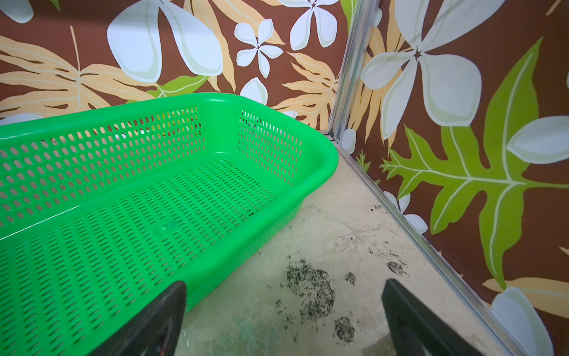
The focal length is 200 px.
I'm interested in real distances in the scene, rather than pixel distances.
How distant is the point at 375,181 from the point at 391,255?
226 mm

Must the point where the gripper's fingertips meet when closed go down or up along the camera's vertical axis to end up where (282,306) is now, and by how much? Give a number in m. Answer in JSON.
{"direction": "down", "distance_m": 0.065}

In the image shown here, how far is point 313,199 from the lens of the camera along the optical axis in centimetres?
30.9

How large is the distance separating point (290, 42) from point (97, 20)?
330mm

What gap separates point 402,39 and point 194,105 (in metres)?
0.365

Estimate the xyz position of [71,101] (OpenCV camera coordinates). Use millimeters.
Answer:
(-395, -133, 371)

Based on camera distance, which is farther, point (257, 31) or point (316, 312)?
point (257, 31)

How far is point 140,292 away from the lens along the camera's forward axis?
0.185 metres

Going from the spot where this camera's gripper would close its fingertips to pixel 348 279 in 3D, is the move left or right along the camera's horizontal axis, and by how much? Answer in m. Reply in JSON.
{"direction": "right", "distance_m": 0.070}

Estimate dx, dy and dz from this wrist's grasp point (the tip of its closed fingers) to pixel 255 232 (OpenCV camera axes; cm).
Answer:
(-1.9, -1.6, 4.0)

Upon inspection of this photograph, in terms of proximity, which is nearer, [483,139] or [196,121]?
[483,139]

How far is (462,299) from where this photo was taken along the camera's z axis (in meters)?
0.219

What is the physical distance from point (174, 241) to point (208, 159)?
0.160 m

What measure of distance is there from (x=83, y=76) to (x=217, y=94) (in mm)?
251

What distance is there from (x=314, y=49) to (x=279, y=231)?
1.232ft

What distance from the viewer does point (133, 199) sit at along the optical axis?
0.886 feet

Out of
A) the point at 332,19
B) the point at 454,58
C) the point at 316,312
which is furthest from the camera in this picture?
the point at 332,19

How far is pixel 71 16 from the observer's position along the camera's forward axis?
1.022 ft

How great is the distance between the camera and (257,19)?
37.7cm

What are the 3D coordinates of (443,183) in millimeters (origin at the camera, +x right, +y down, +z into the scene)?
(238, 8, 297)

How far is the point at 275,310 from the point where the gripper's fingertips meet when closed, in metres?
0.115

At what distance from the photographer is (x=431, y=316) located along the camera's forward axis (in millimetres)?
71

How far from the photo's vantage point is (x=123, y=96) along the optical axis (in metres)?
0.388

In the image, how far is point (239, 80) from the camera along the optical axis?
0.428m

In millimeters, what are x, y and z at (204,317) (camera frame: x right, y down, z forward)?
(-71, 117, 179)

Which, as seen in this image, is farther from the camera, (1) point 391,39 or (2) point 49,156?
(1) point 391,39

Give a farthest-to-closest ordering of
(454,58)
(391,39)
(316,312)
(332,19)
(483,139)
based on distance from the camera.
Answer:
(332,19) > (391,39) > (454,58) > (483,139) > (316,312)
